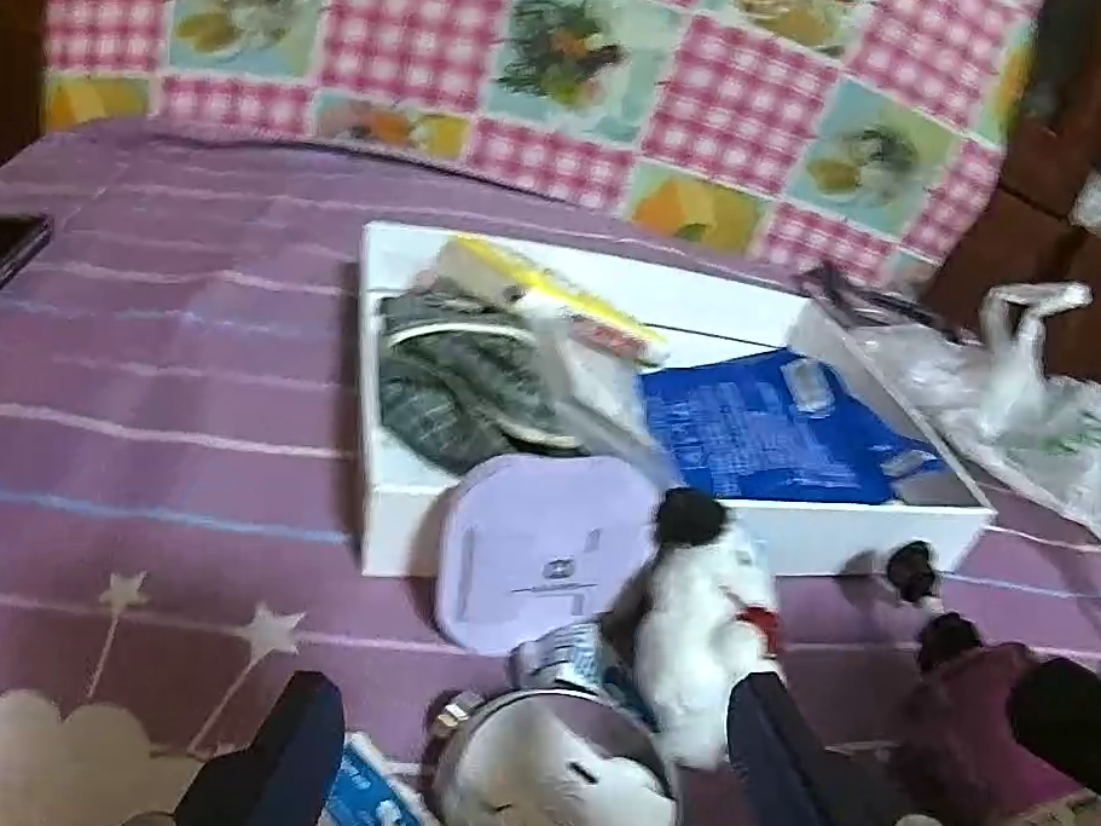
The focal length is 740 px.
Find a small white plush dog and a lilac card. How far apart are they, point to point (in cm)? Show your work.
Small white plush dog: at (699, 636), depth: about 18.1 cm
Lilac card: at (529, 552), depth: about 20.2 cm
Difference in the image plane: about 4.7 cm
Depth difference = 20.2 - 18.1 = 2.1 cm
Straight-line distance = sqrt(difference in the image plane^2 + depth difference^2) = sqrt(4.7^2 + 2.1^2) = 5.1 cm
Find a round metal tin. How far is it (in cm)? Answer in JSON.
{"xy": [566, 799], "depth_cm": 16.9}
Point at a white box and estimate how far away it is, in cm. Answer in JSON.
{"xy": [397, 515], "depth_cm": 21.6}
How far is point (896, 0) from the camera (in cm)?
40.4
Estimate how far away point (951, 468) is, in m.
0.310
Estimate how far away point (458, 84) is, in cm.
47.3
